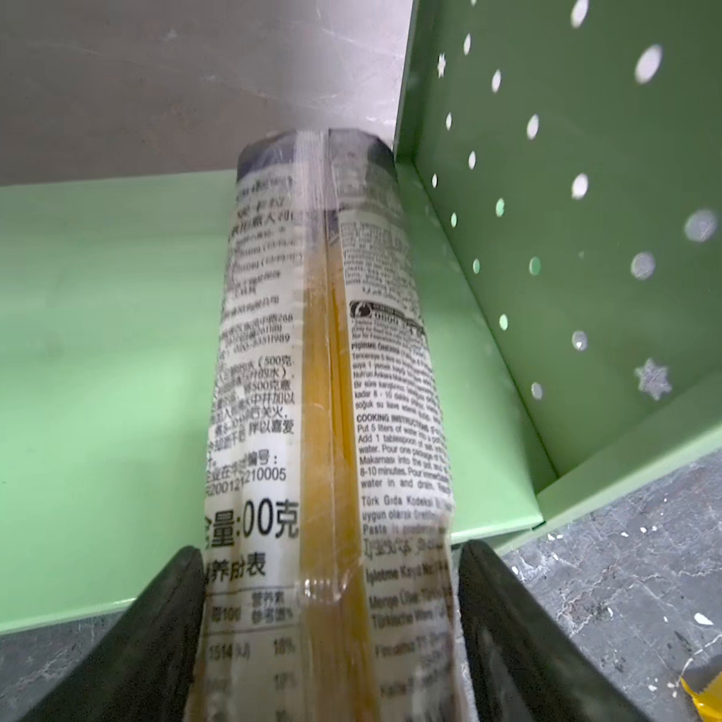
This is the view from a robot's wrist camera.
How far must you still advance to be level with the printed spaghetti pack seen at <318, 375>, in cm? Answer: 4.1 cm.
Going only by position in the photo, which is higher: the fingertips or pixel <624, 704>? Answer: The fingertips.
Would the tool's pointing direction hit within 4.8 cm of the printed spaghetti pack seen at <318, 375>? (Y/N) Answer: Y.
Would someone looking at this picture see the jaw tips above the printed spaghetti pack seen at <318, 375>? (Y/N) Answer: N.
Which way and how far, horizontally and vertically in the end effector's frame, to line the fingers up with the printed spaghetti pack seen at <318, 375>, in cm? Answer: Left: 0.4 cm, up: 2.7 cm.
